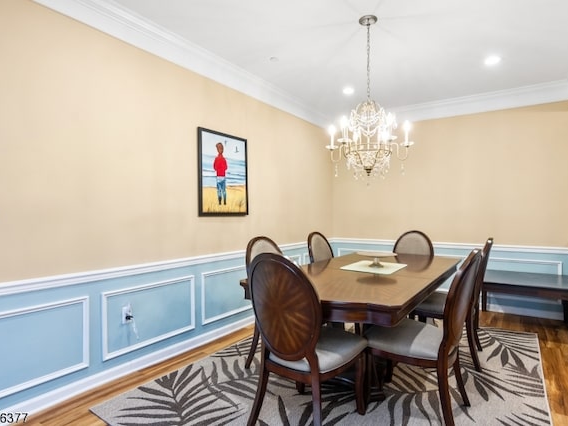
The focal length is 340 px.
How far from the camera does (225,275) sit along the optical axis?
11.2 ft

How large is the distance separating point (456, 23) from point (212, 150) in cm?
226

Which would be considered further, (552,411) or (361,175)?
(361,175)

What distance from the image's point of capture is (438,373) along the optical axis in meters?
1.77

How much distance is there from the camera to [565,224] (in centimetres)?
374

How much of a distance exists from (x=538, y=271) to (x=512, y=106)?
1.96 m

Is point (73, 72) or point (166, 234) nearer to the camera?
point (73, 72)

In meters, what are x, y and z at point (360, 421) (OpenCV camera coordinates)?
(0.43, 1.17, 1.93)

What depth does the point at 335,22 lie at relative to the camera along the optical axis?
8.51 feet

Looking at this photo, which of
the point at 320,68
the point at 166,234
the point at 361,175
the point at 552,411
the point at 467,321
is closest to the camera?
the point at 552,411

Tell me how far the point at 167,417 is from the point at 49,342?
0.87 meters

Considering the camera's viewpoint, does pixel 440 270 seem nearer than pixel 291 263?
No

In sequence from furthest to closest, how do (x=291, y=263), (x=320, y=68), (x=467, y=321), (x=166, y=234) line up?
(x=320, y=68)
(x=166, y=234)
(x=467, y=321)
(x=291, y=263)

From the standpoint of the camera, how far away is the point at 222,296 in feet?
11.1

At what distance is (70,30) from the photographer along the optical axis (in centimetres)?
228

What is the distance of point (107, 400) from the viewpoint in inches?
87.6

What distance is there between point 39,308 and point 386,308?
6.65 feet

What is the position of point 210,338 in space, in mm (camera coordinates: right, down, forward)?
(-684, 1173, 3241)

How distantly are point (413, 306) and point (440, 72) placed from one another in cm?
270

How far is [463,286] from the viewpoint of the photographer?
1784mm

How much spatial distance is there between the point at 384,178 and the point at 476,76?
67.3 inches

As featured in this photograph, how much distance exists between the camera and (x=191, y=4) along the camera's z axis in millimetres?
2391

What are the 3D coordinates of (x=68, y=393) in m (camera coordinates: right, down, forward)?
(-1.38, 1.16, 2.25)
